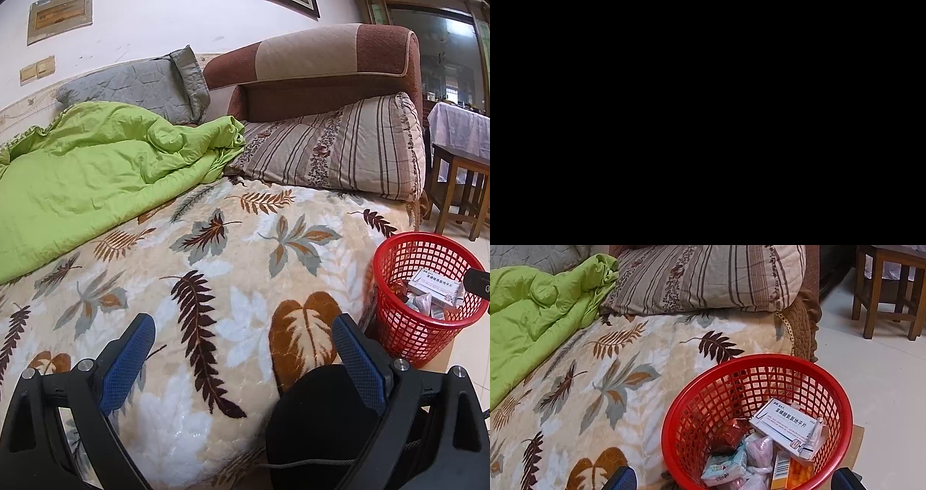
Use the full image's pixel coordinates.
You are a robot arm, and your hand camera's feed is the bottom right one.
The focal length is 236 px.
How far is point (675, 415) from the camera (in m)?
0.281
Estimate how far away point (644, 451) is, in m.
0.277
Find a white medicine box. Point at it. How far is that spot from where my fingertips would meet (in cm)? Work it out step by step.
Where the fingertips would meet: pixel (736, 465), depth ≈ 12.9 cm
White medicine box: pixel (786, 428), depth ≈ 29.5 cm
Ahead = object depth − fingertip depth = 29.5 − 12.9 = 16.6 cm
Right of the fingertips ≈ 6.6 cm
Down from the fingertips ≈ 0.0 cm
Straight-line distance = √(ahead² + right² + down²) = √(16.6² + 6.6² + 0.0²) = 17.9 cm
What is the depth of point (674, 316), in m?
0.503
